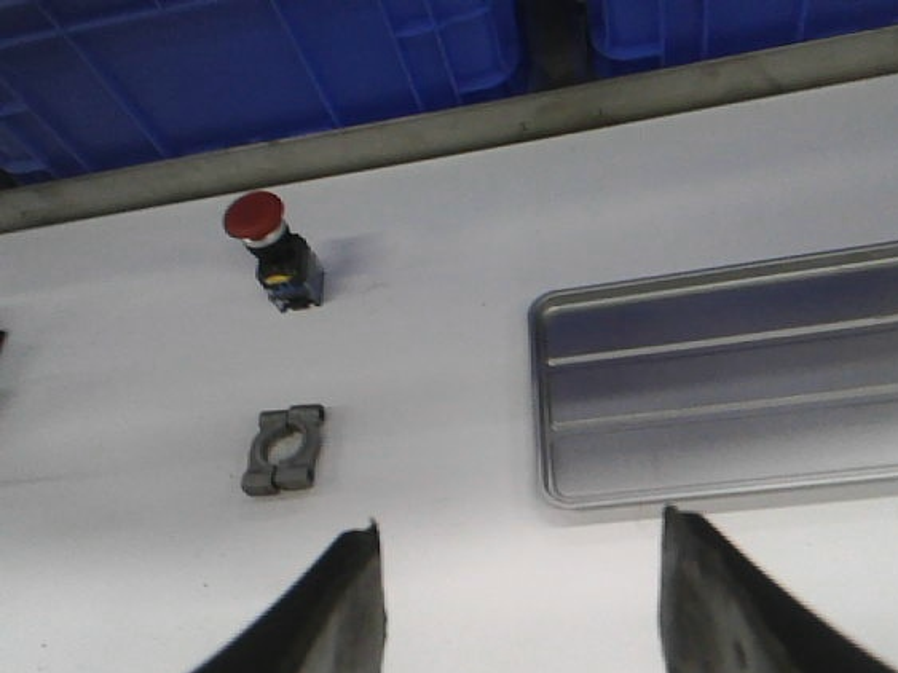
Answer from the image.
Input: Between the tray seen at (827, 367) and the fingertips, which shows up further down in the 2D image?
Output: The fingertips
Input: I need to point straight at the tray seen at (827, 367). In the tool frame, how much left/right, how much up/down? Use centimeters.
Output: 16.6 cm to the right; 7.9 cm down
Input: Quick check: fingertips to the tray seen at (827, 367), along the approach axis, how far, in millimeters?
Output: Around 298 mm
